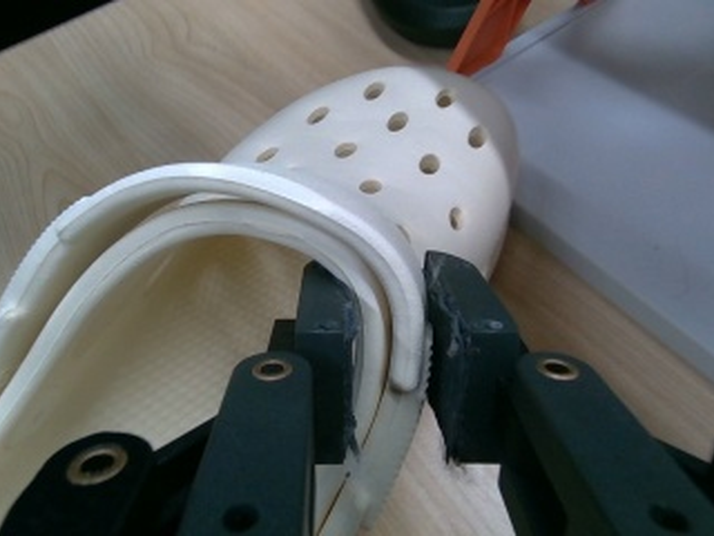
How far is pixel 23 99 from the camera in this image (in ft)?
0.991

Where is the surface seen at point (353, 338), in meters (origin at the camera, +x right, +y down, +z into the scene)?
(-0.001, 0.012, 0.084)

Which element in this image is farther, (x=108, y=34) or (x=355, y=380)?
(x=108, y=34)

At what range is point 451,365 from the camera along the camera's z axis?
8.1 centimetres

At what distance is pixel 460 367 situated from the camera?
7.7cm

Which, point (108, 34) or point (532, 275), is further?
point (108, 34)

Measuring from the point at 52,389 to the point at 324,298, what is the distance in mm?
69

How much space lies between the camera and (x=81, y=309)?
0.317 feet

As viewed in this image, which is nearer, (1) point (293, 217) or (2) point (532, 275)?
(1) point (293, 217)

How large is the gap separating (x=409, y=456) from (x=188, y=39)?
297 mm

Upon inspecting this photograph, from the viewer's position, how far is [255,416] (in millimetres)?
61

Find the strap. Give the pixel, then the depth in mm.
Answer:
[210, 211], 92 mm

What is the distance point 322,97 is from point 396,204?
2.63 inches

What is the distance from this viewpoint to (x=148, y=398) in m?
0.144

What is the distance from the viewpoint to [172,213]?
0.305ft

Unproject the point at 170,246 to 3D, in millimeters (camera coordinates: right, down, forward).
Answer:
(-37, -4, 96)

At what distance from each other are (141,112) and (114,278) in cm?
22.3

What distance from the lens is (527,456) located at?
7.0 cm
